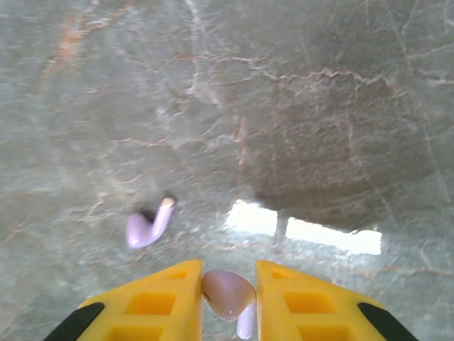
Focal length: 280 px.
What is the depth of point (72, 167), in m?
0.147
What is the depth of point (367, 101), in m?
0.083
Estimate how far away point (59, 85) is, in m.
0.129
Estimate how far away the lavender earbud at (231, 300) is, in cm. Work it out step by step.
Real size: about 1.4 cm
Edge pixels: (217, 315), (249, 283)
Size in pixels = sqrt((249 - 217)^2 + (315 - 283)^2) = 45 px
Distance from the camera = focal length * real size / size in pixels = 280 * 1.4 / 45 = 8.7 cm
